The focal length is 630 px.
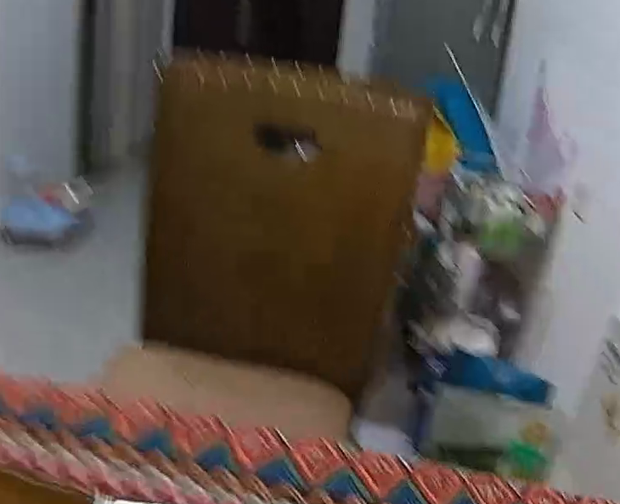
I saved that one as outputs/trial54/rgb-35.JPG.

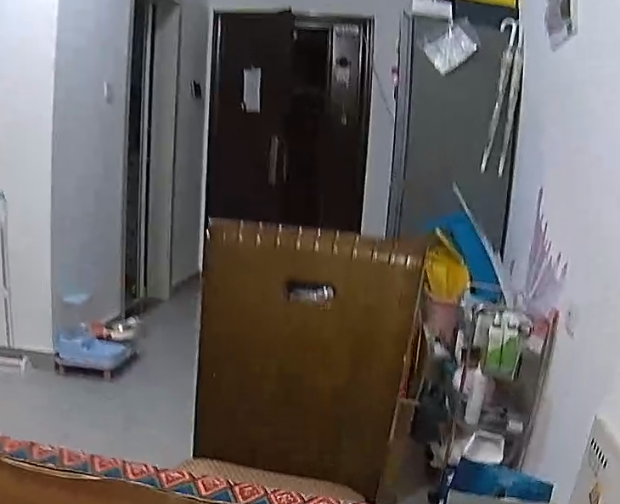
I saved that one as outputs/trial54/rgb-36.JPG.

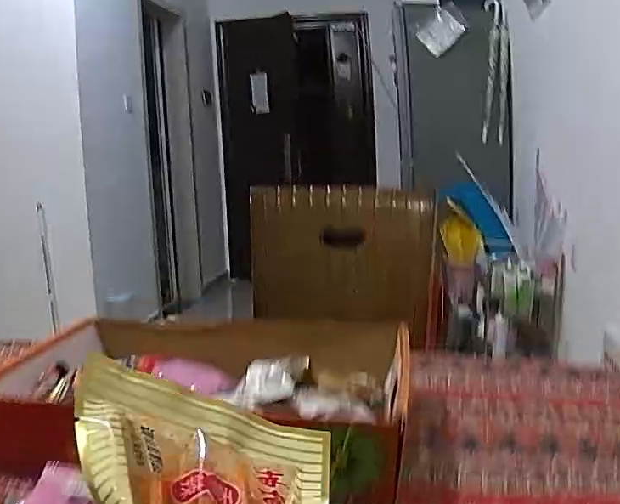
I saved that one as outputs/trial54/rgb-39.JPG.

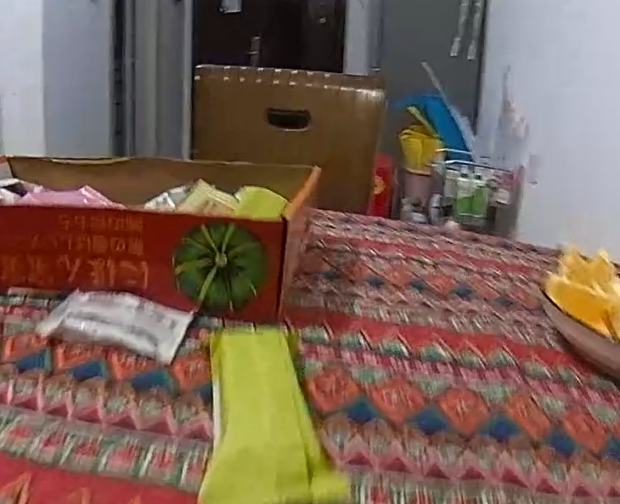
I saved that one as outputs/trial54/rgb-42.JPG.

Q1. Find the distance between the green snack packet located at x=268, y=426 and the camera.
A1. 25.0 cm.

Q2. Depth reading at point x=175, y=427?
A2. 27.2 cm.

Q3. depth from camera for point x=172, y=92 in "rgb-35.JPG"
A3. 88.2 cm.

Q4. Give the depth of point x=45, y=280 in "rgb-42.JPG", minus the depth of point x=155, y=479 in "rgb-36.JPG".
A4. -14.5 cm.

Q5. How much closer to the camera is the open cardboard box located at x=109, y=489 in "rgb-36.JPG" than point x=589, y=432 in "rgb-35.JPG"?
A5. 72.2 cm.

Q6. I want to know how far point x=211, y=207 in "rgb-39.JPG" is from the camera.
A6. 472.4 cm.

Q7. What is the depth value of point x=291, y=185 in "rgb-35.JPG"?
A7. 88.5 cm.

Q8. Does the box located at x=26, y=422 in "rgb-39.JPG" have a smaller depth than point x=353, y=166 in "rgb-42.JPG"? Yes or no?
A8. Yes.

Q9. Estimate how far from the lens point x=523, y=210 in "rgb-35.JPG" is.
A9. 164.3 cm.

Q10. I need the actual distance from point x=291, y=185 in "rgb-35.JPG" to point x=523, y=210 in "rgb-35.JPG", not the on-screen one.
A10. 96.6 cm.

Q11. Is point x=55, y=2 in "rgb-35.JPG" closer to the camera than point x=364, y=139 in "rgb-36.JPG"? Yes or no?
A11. Yes.

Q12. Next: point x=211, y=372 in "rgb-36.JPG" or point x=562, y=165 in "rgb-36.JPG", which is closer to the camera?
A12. Point x=211, y=372 in "rgb-36.JPG".

